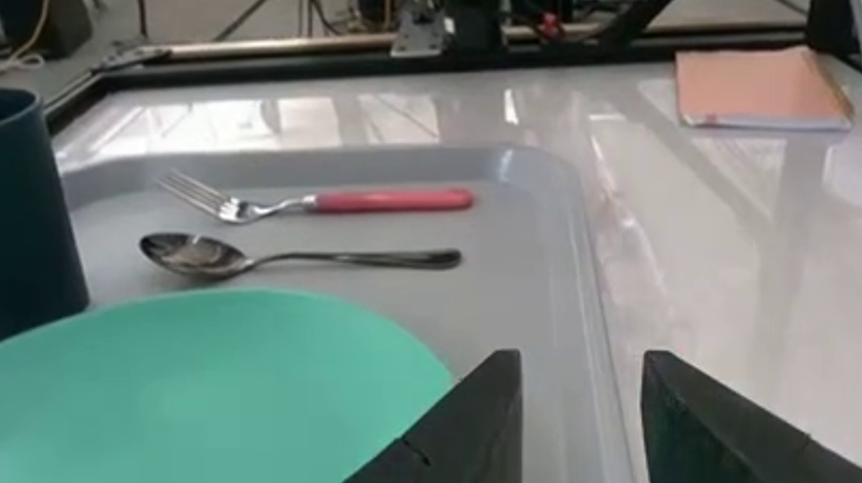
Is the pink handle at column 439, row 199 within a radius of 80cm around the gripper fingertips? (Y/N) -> Y
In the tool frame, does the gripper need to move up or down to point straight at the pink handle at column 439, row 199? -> down
